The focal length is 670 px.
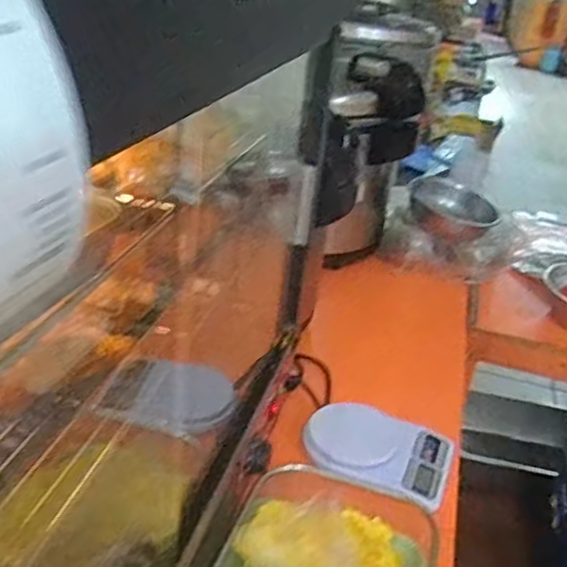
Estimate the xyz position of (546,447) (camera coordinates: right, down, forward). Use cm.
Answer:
(88.4, 55.1, 222.8)

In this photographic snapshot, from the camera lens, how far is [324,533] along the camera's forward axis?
0.706 m

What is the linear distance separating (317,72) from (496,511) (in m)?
1.430

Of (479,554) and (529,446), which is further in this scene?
(529,446)

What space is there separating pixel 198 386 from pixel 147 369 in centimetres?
11.4

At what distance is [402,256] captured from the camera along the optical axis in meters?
1.450

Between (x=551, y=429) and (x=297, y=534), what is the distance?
1772mm

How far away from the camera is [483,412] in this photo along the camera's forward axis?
7.473 ft

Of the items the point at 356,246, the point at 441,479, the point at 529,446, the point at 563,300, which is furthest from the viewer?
the point at 529,446

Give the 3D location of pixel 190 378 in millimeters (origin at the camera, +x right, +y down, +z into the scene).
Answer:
(-124, 127, 899)

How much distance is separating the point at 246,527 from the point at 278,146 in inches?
17.41

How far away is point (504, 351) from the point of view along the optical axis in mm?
1290

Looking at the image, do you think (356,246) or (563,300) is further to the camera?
(356,246)

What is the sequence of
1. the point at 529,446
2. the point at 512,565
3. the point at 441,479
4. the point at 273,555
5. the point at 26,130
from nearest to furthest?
the point at 26,130
the point at 273,555
the point at 441,479
the point at 512,565
the point at 529,446

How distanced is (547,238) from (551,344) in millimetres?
457

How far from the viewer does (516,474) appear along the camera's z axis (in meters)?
1.822

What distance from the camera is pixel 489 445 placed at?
2.271 meters

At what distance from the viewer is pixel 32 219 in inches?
6.36

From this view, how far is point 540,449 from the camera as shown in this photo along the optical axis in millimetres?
2239

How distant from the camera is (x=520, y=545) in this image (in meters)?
1.747

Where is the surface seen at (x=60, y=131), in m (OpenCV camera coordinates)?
(-0.054, -0.037, 0.163)

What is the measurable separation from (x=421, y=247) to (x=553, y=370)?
358 millimetres

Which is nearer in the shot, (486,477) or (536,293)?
(536,293)
